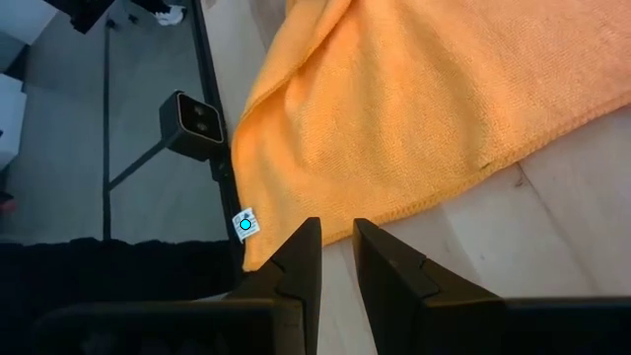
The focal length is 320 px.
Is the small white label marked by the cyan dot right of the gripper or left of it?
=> left
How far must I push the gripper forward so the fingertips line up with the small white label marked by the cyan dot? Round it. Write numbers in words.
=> thirteen centimetres
